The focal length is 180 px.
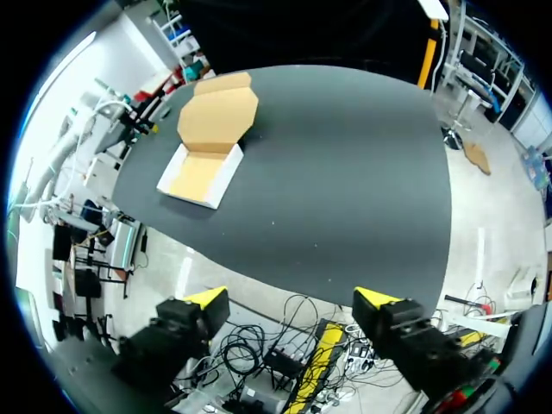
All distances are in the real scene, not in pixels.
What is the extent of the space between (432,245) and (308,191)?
26.0cm

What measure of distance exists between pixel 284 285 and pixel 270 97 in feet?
1.621

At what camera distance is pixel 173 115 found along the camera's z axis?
0.558m

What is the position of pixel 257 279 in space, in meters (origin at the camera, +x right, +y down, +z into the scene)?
(-0.053, 0.101, 0.301)

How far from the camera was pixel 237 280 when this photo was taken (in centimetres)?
106.1

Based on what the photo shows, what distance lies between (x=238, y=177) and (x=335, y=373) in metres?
1.143

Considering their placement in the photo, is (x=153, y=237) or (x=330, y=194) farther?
(x=153, y=237)

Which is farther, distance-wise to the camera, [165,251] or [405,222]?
[165,251]

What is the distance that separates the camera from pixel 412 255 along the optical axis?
0.842 feet

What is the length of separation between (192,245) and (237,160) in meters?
0.208

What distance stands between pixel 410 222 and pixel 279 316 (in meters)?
0.900

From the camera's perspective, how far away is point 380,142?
1.080 feet

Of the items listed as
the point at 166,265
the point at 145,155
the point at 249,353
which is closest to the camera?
the point at 145,155

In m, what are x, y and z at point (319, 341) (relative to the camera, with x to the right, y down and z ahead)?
(0.172, 0.658, 0.822)

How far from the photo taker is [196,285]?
3.662ft

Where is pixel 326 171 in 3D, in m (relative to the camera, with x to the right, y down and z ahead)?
(0.073, -0.095, 0.333)

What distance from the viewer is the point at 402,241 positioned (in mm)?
268

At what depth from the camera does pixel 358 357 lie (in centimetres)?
75.6

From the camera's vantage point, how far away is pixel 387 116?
348mm

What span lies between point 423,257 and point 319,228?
0.663 feet

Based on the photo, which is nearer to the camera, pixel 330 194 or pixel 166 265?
pixel 330 194

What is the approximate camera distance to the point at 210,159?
40.3 centimetres

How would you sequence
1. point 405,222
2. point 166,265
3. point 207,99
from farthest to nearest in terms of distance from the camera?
point 166,265
point 207,99
point 405,222
